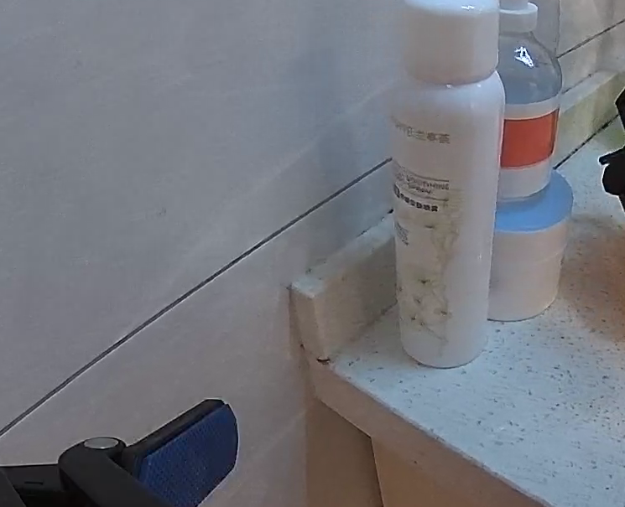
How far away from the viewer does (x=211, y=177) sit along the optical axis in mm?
237

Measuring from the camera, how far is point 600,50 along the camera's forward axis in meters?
0.43

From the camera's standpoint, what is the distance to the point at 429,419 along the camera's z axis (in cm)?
27.6

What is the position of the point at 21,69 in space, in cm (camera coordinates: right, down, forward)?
(-8.9, -5.3, 16.7)

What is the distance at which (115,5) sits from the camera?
18.0 centimetres

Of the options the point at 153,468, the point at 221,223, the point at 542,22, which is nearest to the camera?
the point at 153,468

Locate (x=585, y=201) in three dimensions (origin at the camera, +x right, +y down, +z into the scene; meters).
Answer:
(0.180, -0.035, 0.387)

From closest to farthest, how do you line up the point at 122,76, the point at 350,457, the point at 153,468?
the point at 153,468, the point at 122,76, the point at 350,457

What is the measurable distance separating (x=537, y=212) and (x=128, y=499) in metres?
0.25

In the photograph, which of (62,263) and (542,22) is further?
(542,22)

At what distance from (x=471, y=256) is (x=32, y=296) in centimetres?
17.2

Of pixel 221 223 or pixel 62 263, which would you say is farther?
pixel 221 223

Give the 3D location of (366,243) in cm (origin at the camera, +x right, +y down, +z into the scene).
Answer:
(2.6, -0.5, 30.9)

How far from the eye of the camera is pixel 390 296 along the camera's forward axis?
0.33 meters

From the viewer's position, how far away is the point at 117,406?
0.24 metres

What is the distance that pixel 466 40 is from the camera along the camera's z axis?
19.9 centimetres

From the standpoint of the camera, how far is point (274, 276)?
283 mm

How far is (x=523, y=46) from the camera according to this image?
0.25m

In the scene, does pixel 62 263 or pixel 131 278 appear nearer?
pixel 62 263

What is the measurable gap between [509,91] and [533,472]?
16.5cm

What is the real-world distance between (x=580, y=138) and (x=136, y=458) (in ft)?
1.39

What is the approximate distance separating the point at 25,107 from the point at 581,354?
0.27m
